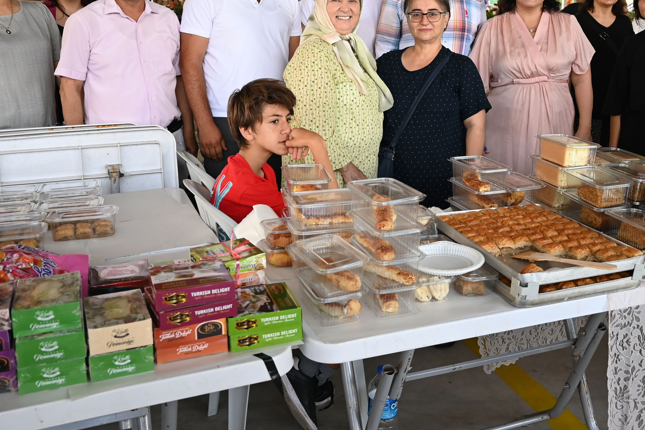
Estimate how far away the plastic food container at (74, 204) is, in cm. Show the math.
Endpoints: (36, 207), (104, 199)
Physical span ≈ 24.5 cm
Apparent span = √((104 - 36)² + (207 - 199)²) = 68 px
Focal length ≈ 630 px
Depth = focal length · physical span / apparent span = 630 · 24.5 / 68 = 227.0 cm
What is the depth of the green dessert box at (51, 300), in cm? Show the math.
Endpoints: (10, 311), (82, 311)
Physical span ≈ 14.8 cm
Apparent span = 82 - 10 = 72 px
Depth = focal length · physical span / apparent span = 630 · 14.8 / 72 = 129.5 cm
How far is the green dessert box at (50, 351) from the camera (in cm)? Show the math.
Endpoints: (15, 353), (85, 342)
Physical span ≈ 14.7 cm
Apparent span = √((85 - 15)² + (353 - 342)²) = 71 px
Depth = focal length · physical span / apparent span = 630 · 14.7 / 71 = 130.4 cm
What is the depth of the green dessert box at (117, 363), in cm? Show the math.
Endpoints: (89, 369), (154, 357)
Physical span ≈ 14.4 cm
Apparent span = √((154 - 89)² + (369 - 357)²) = 66 px
Depth = focal length · physical span / apparent span = 630 · 14.4 / 66 = 137.5 cm
